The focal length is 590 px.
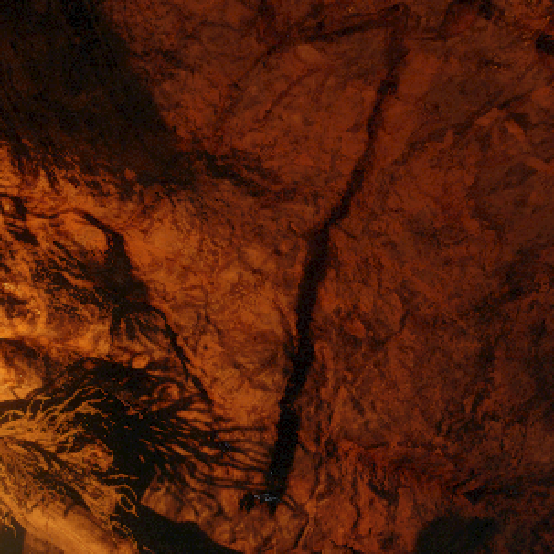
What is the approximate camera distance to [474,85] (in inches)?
137

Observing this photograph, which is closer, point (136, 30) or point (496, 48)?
point (496, 48)

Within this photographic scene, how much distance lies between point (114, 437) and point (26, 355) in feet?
2.96

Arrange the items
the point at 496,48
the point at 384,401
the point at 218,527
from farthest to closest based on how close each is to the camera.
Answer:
1. the point at 218,527
2. the point at 384,401
3. the point at 496,48

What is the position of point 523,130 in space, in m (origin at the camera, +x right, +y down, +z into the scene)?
(1.35, -0.81, 3.49)

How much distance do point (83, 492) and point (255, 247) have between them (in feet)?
5.91

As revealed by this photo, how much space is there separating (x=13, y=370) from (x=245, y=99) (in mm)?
2251

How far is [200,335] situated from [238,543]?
4.83 feet

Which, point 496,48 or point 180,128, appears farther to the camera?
point 180,128

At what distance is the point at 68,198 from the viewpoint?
3416 millimetres

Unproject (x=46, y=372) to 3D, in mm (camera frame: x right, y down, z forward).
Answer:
(-1503, 618, 3610)

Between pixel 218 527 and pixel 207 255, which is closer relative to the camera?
pixel 207 255

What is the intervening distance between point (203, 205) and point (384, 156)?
114 cm

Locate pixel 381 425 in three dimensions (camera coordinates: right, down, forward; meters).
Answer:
(0.62, 0.93, 3.70)

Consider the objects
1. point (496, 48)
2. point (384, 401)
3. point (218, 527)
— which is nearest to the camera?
point (496, 48)

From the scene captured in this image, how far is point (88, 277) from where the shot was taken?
3.66 m

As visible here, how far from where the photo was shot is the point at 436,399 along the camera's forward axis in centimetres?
368

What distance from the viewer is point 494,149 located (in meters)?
3.55

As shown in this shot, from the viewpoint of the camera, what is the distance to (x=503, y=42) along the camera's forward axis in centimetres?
341

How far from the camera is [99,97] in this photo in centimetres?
363

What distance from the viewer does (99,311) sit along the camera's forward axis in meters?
3.59

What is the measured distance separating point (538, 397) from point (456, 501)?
0.87 m

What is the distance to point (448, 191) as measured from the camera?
3.63 m
